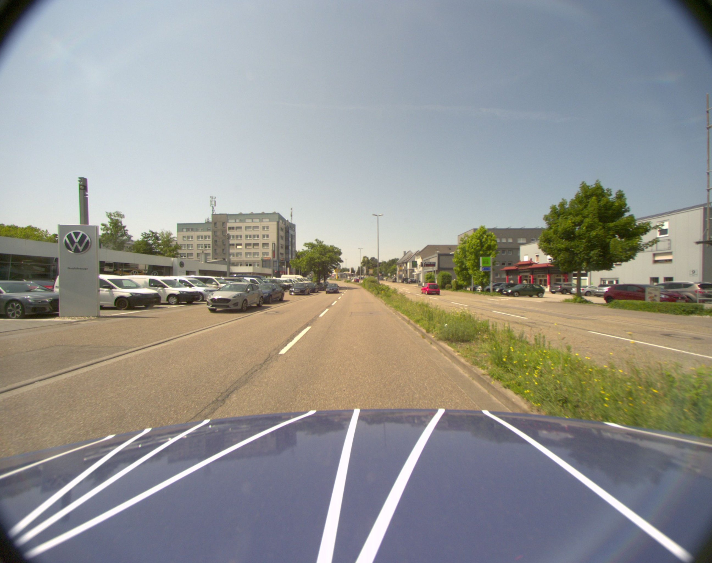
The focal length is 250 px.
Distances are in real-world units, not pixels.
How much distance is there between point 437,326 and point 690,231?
122 ft

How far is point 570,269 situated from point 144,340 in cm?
2167

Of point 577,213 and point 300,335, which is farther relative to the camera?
point 577,213

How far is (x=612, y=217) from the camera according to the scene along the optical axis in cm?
1452

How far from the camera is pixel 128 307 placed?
41.3 feet

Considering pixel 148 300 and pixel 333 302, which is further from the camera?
pixel 333 302

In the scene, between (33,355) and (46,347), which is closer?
(33,355)

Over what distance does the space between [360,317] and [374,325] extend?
7.71 ft

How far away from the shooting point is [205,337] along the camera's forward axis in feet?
25.7

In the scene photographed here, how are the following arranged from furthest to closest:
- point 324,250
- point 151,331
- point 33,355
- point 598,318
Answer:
point 324,250 → point 598,318 → point 151,331 → point 33,355

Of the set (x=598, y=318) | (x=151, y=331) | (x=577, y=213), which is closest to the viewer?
(x=151, y=331)

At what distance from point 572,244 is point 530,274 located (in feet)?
112

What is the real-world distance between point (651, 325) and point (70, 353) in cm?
1870

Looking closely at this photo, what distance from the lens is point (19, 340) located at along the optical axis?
702 cm

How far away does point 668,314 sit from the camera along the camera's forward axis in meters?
11.1

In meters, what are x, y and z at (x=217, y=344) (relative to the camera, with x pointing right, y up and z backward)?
(-3.90, -1.67, -6.96)

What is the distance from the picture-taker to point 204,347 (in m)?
6.76

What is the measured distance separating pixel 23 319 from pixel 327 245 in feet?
145

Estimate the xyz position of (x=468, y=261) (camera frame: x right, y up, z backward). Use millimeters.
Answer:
(13594, 2812, -30625)

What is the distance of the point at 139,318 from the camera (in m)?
11.1

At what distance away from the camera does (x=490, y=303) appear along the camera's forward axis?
64.9 feet

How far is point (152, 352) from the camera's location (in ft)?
20.9

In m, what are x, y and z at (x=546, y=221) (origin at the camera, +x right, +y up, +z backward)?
(13.38, 4.43, -17.66)
